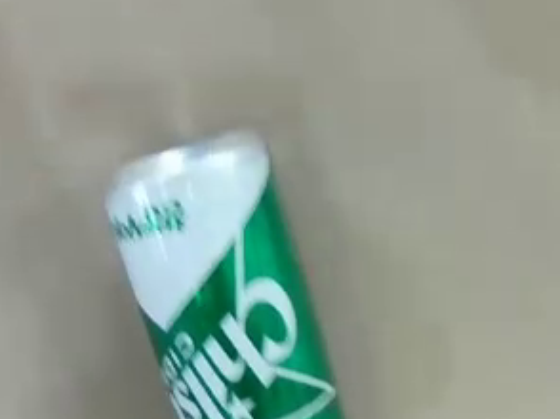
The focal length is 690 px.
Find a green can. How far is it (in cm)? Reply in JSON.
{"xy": [237, 351], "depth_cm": 19.7}
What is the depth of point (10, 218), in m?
0.230
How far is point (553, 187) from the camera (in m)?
0.255
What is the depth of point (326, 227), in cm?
24.6
